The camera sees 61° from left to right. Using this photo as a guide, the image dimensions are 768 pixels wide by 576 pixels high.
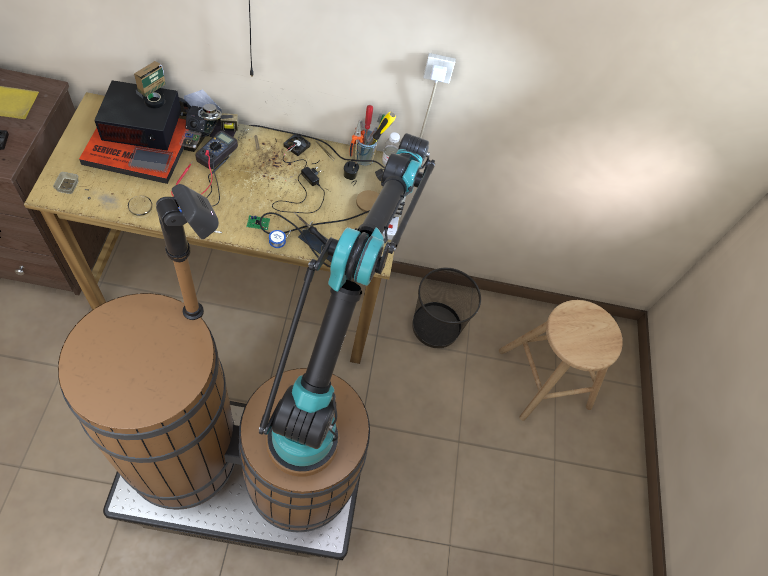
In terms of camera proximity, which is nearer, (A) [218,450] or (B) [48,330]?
(A) [218,450]

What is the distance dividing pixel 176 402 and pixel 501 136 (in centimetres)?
136.3

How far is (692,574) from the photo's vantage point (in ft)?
7.368

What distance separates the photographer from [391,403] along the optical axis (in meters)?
2.681

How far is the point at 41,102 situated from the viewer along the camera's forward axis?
220.7cm

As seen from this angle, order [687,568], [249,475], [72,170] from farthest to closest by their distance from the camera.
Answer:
[687,568]
[72,170]
[249,475]

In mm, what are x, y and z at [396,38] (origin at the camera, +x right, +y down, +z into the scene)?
(37, -742, 1937)

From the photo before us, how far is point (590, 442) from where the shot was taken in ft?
8.895

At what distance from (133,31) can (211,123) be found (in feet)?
1.200

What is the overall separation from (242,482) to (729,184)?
1.981 m

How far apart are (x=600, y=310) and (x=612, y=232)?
31.3 cm

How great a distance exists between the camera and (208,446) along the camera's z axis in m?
1.808

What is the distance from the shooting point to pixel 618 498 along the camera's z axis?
8.552 ft

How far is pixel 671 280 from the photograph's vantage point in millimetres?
2762

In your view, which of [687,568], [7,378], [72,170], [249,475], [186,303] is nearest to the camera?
[186,303]

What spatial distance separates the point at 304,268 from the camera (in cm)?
295.0

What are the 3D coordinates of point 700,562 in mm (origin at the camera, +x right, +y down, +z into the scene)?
(1075, 933, 2214)

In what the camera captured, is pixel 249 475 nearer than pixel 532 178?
Yes

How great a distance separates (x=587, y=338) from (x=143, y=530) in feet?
5.760

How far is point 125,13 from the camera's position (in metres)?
2.005

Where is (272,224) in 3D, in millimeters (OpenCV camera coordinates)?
(-365, -208, 2131)

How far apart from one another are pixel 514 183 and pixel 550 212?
0.705ft

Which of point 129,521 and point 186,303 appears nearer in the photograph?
point 186,303
